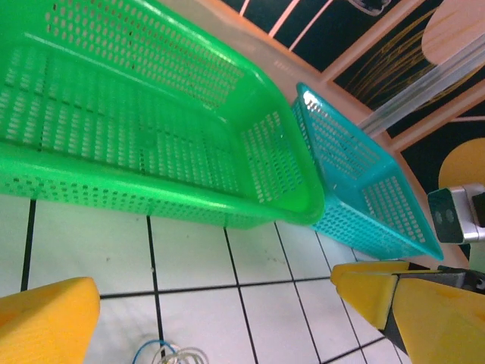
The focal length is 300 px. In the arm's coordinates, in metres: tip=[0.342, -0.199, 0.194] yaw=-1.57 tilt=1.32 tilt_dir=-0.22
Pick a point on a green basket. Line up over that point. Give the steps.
Green basket: pixel (132, 113)
Spot straight below the gripper: below the image
Offset right in the image ~ -0.033 m
Offset up in the image ~ 0.270 m
Image right, in the arm's axes = (cos(yaw), sin(yaw)) = (cos(-1.57), sin(-1.57)) = (0.001, -1.000)
Image up, in the arm's axes = (-sin(yaw), cos(yaw)) = (1.000, 0.001)
Move = offset right * image right + offset up * image up = -0.033 * (0.001, -1.000) + 0.270 * (1.000, 0.001) = (0.270, 0.033) m
Goal = tip + move = (0.342, -0.199) + (0.270, 0.033) = (0.612, -0.166) m
Distance to move = sqrt(0.270**2 + 0.033**2) = 0.272 m
Lined up to begin with (within 0.02 m)? 0.272 >= 0.02, so no
